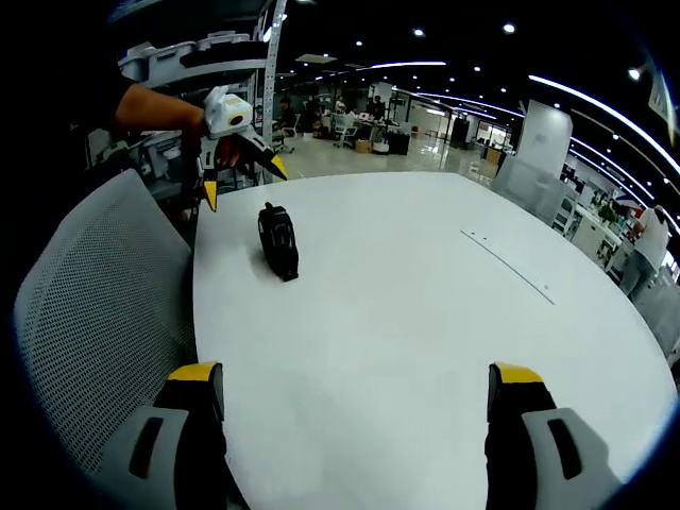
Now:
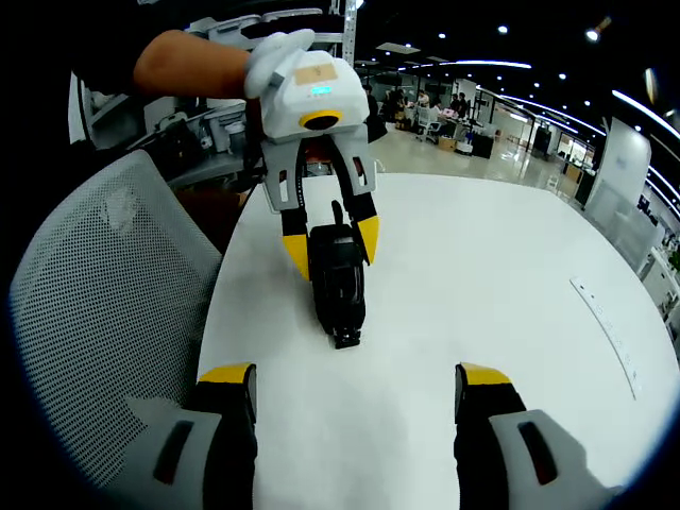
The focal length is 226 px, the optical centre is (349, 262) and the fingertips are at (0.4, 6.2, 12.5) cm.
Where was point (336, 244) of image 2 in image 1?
[275, 215]
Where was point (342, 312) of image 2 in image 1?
[285, 257]
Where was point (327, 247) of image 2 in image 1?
[270, 216]
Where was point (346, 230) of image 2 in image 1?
[280, 208]
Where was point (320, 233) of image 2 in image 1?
[264, 212]
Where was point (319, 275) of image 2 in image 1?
[270, 238]
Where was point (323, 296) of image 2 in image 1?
[272, 248]
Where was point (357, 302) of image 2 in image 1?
[292, 247]
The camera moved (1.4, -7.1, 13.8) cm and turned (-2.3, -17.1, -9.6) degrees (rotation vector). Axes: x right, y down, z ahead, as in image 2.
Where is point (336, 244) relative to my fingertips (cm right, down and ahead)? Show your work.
Match in image 1: (275, 215)
Lens distortion: too large to triangulate
Estimated depth ~ 18.6 cm
Right of the camera = (x - centre x) * depth / focal length = (336 - 349) * 18.6 / 226 = -1.1 cm
Down from the camera = (y - centre y) * depth / focal length = (244 - 262) * 18.6 / 226 = -1.5 cm
From the fingertips = (right, down, depth) - fingertips = (-1.1, -1.5, 18.6) - (0.4, 6.2, 12.5) = (-1.5, -7.7, 6.1) cm
Would closing now pinch that exact spot? no
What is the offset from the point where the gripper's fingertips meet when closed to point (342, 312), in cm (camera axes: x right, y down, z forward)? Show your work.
Match in image 1: (285, 257)
Lens distortion: small
Corrected for the turn = (285, 257) rotated by (2.3, 17.1, 9.6) degrees = (356, 244)
Shift in y = 244 - 312 = -68 px
Pixels from centre = 244 - 262 = -18 px
Depth = (focal length * move down - pixels from centre * move ahead) / shift = (226 * (-7.1) - (-18) * 13.8) / (-68) = (-1604.6 - (-248.4)) / (-68) = -1356.2 / (-68) = 19.9 cm
Right of the camera = (x - centre x) * depth / focal length = (342 - 349) * 19.9 / 226 = -0.6 cm
Down from the camera = (y - centre y) * depth / focal length = (312 - 262) * 19.9 / 226 = 4.4 cm
From the fingertips = (right, down, depth) - fingertips = (-0.6, 4.4, 19.9) - (0.4, 6.2, 12.5) = (-1.0, -1.8, 7.4) cm
Would closing now pinch that exact spot? no
